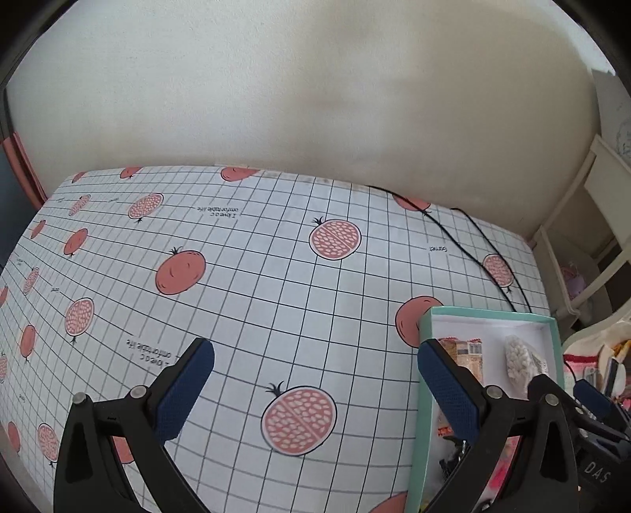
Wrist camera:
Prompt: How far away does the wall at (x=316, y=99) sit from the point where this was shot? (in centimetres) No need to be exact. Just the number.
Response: 33

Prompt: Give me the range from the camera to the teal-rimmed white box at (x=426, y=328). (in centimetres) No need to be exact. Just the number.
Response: 22

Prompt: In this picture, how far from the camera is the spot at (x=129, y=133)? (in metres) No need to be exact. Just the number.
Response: 0.40

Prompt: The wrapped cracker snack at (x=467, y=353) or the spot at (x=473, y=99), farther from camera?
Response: spot at (x=473, y=99)

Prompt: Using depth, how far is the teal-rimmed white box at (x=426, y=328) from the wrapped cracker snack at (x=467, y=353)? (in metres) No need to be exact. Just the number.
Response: 0.05

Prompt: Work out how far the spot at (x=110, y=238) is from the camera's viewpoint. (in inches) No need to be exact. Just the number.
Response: 12

